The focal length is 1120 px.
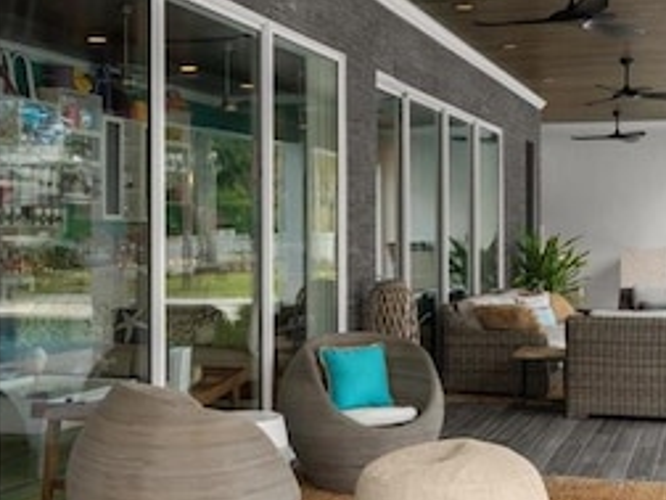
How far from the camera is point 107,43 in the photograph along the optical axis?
175 inches

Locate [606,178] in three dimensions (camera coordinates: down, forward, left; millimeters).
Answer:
(-1102, 17092, -4221)

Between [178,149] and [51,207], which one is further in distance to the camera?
[178,149]

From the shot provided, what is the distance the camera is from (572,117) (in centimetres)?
1627

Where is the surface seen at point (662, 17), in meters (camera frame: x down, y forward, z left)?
(-1.82, 8.63, -2.58)

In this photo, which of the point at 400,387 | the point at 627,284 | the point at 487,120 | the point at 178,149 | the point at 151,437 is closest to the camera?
the point at 151,437

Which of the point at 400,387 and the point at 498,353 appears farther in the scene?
the point at 498,353

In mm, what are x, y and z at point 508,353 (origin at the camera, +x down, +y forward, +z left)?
(796, 8655, -1364)

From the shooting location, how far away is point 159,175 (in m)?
4.85

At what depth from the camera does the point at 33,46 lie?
4.02 metres

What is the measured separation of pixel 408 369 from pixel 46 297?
2539mm

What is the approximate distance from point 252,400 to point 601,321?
2892mm

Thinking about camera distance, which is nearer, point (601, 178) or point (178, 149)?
point (178, 149)

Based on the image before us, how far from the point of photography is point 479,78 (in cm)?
1075

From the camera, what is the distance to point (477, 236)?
35.6 feet

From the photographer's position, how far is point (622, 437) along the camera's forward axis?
280 inches

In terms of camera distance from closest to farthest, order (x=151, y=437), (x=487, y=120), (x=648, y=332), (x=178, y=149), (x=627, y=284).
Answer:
(x=151, y=437)
(x=178, y=149)
(x=648, y=332)
(x=487, y=120)
(x=627, y=284)

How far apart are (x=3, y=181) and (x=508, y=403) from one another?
18.0ft

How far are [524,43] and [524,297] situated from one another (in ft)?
7.38

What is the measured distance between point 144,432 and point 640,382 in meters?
4.76

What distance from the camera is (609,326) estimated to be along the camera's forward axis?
7.66 m

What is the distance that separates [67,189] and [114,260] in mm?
444

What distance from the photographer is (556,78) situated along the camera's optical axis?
39.5ft
